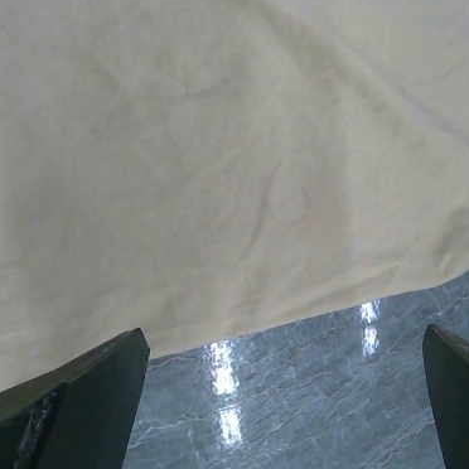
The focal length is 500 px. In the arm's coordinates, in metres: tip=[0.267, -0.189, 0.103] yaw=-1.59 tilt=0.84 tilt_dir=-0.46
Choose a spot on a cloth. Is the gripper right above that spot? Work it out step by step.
Cloth: pixel (193, 158)
Going straight down, the gripper lands at: (200, 294)
Error right in the picture ≈ -0.001 m
Error up in the picture ≈ 0.062 m
Picture right, in the arm's axes = (cos(yaw), sin(yaw)) = (cos(-1.59), sin(-1.59)) = (-0.019, -1.000)
Picture up, in the arm's axes = (-sin(yaw), cos(yaw)) = (1.000, -0.019)
Move = error right * picture right + error up * picture up = -0.001 * (-0.019, -1.000) + 0.062 * (1.000, -0.019) = (0.062, 0.000) m
Goal = tip + move = (0.267, -0.189) + (0.062, 0.000) = (0.329, -0.189) m
Length of the move = sqrt(0.062^2 + 0.000^2) = 0.062 m
Lined up (within 0.02 m)? 0.062 >= 0.02, so no
